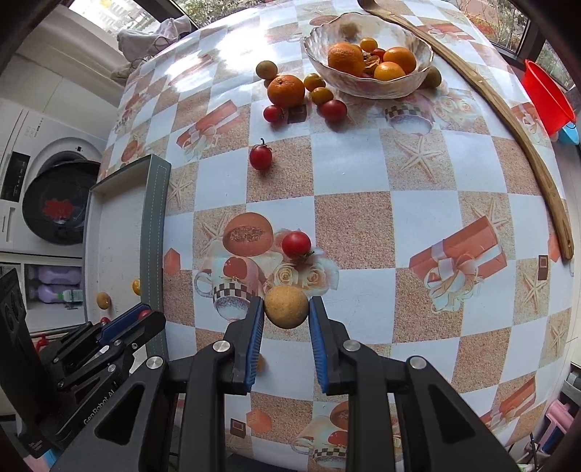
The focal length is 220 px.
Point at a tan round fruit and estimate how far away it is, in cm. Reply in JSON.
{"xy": [285, 302], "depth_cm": 11.2}
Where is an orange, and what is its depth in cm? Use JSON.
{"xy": [285, 90], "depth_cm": 17.6}
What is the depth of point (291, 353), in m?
0.18
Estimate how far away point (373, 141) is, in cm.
17.5
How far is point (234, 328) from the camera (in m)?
0.09
